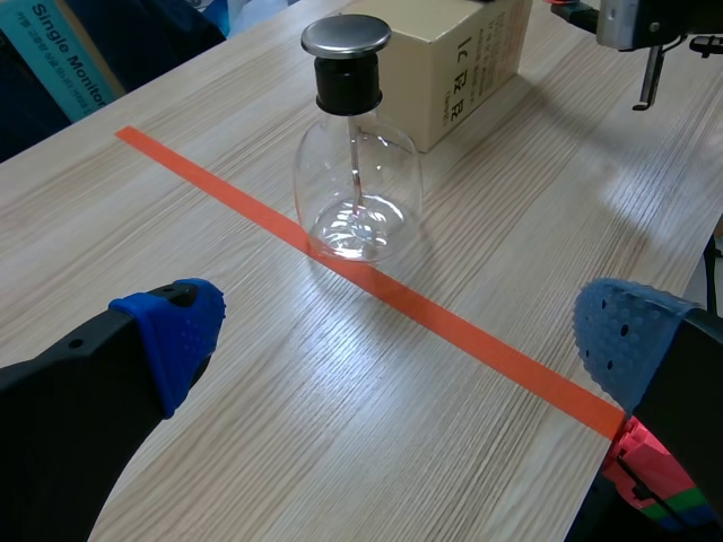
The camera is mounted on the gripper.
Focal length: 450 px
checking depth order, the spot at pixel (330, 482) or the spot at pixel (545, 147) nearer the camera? Closer: the spot at pixel (330, 482)
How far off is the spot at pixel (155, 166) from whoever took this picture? Depth: 42.6 centimeters.
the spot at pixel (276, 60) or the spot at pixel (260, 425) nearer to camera The nearer one is the spot at pixel (260, 425).
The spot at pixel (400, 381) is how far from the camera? Its depth is about 27.9 centimeters.
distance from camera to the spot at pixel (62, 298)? Depth: 33.9 centimeters.
